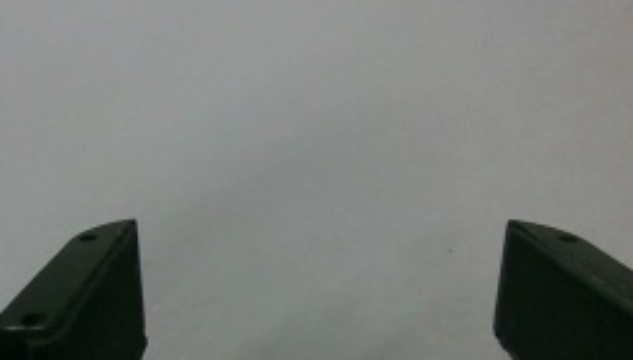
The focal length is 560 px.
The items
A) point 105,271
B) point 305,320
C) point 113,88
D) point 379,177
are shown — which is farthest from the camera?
point 113,88

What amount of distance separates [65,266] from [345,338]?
77mm

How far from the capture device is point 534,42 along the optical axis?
189 millimetres

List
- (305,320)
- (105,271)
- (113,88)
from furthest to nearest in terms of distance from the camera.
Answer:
(113,88) → (305,320) → (105,271)

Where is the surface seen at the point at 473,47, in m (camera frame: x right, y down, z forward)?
(0.051, -0.043, 0.190)

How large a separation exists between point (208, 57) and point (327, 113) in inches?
1.98

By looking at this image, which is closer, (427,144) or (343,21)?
(427,144)

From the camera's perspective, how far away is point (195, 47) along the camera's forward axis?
0.198 meters

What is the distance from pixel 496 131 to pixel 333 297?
0.234 ft

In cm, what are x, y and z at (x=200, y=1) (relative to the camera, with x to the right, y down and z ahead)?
(-4.5, -6.8, 21.3)

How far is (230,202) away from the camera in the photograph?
0.523 ft

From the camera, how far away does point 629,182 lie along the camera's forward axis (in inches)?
6.16

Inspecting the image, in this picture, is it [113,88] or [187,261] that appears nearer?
[187,261]

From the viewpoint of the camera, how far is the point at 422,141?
16.8 centimetres

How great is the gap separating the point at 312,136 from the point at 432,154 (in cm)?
3.6

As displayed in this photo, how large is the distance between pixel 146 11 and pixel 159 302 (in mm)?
121

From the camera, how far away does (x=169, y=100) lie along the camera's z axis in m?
0.184

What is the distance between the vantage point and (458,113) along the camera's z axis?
17.4cm

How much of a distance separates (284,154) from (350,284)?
0.047 m

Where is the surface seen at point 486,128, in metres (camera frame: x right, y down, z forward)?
(0.050, -0.015, 0.170)

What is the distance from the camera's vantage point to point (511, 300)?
0.097 metres

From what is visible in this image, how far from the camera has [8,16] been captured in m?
0.216
